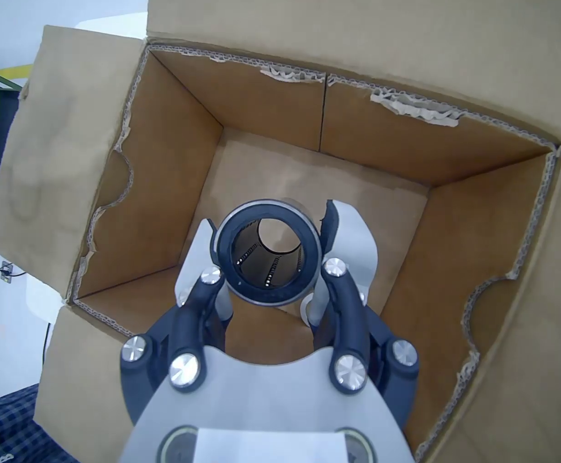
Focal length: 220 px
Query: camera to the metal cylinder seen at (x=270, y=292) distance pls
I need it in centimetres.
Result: around 9.6 centimetres
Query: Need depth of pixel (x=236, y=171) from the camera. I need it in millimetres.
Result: around 290 millimetres
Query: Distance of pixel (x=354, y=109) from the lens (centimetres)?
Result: around 15.4 centimetres
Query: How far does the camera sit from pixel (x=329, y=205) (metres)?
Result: around 0.100 metres
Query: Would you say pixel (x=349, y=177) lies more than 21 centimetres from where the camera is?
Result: yes
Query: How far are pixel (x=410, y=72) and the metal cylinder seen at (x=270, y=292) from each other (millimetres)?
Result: around 145 millimetres
